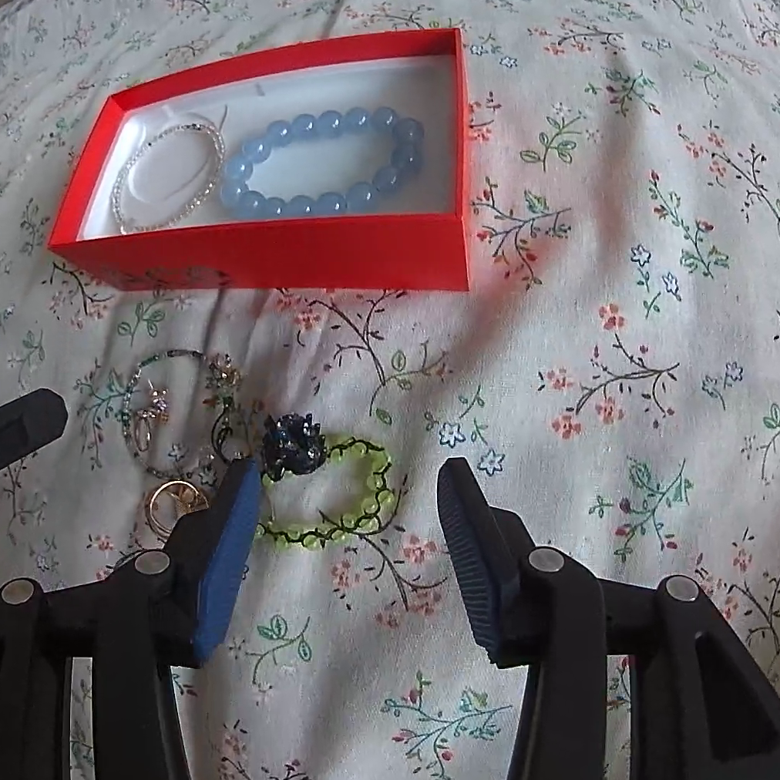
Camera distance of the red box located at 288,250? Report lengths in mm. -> 167 millimeters
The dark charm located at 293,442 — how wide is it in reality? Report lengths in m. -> 0.024 meters
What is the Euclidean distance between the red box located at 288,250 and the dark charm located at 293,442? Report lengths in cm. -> 6.8 centimeters
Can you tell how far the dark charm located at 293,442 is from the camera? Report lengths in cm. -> 16.3 centimeters
